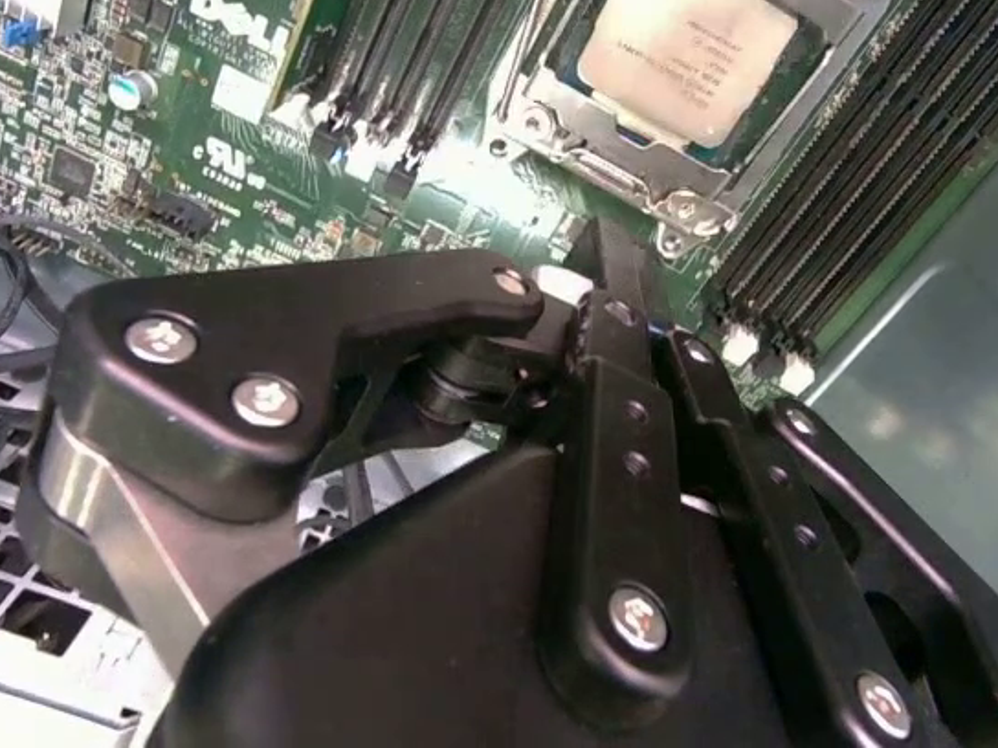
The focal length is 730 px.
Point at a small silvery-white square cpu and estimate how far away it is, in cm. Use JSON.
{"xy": [687, 43], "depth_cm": 17.7}
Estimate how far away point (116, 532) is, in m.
0.07
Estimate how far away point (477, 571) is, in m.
0.07
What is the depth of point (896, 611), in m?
0.10
